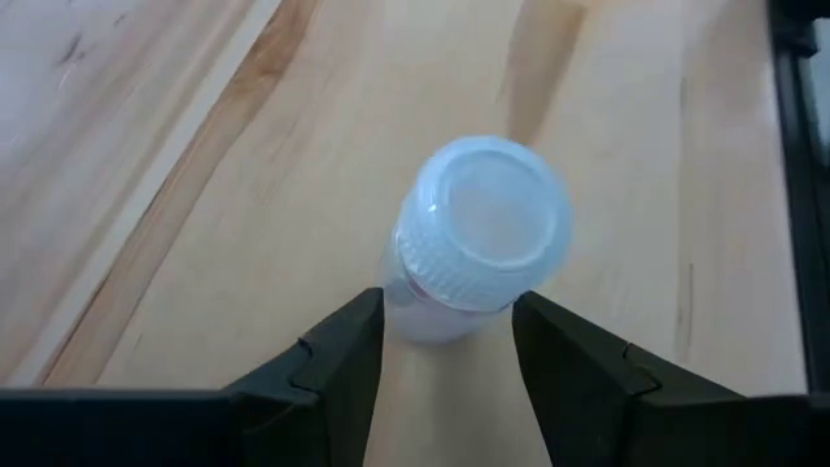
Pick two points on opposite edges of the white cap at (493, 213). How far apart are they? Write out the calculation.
True size ≈ 3.6 cm
Edges: (420, 287), (544, 163)
Apparent size = √((544 - 420)² + (287 - 163)²) = 175 px
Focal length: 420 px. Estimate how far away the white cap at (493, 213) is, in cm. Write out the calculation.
Distance = focal length · true size / apparent size = 420 · 3.6 / 175 = 8.6 cm
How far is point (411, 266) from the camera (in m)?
0.086
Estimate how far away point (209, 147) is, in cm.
13.5
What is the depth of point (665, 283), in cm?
15.1
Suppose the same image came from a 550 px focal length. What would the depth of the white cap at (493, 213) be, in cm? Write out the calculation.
Distance = focal length · true size / apparent size = 550 · 3.6 / 175 = 11.3 cm
